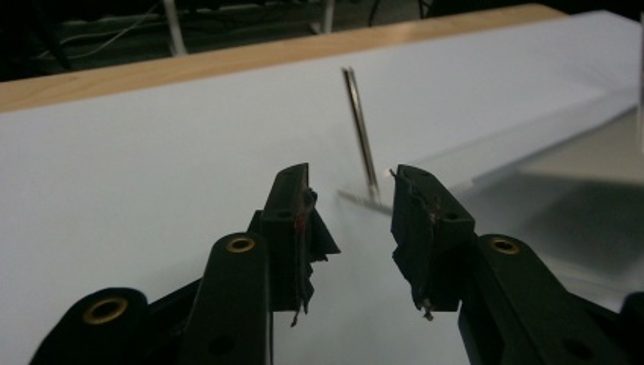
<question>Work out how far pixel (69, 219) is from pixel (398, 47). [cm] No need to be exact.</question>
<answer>approximately 31 cm</answer>
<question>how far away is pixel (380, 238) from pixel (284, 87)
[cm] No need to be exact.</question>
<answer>approximately 15 cm</answer>
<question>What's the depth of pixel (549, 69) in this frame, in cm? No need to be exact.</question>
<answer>approximately 34 cm</answer>
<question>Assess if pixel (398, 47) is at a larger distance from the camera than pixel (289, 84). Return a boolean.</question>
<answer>true</answer>
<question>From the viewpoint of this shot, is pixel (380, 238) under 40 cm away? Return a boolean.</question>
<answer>true</answer>
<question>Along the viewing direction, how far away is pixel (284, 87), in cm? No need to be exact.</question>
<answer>approximately 27 cm</answer>
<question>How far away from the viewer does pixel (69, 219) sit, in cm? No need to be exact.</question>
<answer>approximately 17 cm</answer>
